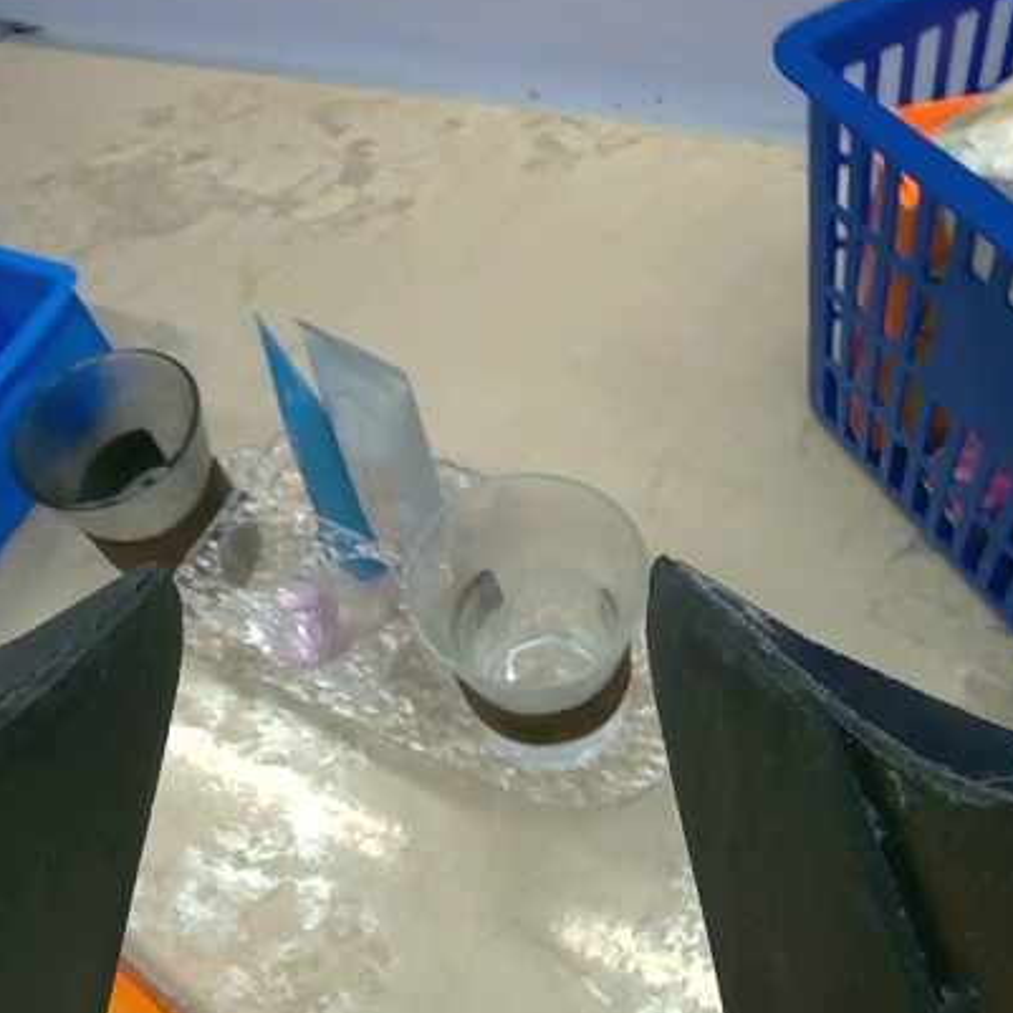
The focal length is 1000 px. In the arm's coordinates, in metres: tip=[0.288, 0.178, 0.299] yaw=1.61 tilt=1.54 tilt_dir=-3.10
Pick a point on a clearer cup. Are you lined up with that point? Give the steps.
Clearer cup: at (526, 574)
Going straight down, the gripper lands at: (559, 968)
Error right in the picture ≈ 0.003 m
Error up in the picture ≈ 0.132 m
Picture right, in the arm's axes = (cos(yaw), sin(yaw)) = (cos(1.61), sin(1.61)) = (-0.039, 0.999)
Picture up, in the arm's axes = (-sin(yaw), cos(yaw)) = (-0.999, -0.039)
Move = error right × picture right + error up × picture up = 0.003 × (-0.039, 0.999) + 0.132 × (-0.999, -0.039) = (-0.132, -0.002) m
New position = tip + move = (0.288, 0.178) + (-0.132, -0.002) = (0.156, 0.176) m
Distance to move = √((-0.132)² + (-0.002)²) = 0.132 m
Lined up (within 0.02 m)? 0.132 ≥ 0.02, so no
